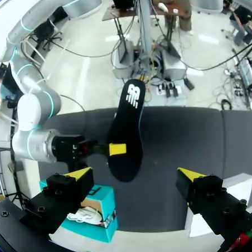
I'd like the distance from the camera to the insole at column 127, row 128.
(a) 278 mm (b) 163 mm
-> a
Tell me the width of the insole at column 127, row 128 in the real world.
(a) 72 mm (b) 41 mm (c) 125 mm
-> a
